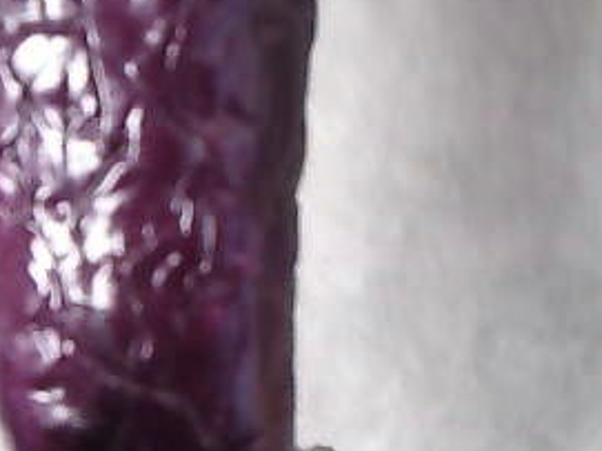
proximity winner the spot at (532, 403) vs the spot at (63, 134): spot at (63, 134)
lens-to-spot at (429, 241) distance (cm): 21.2
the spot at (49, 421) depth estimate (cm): 10.0
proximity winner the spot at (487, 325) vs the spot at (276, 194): spot at (276, 194)
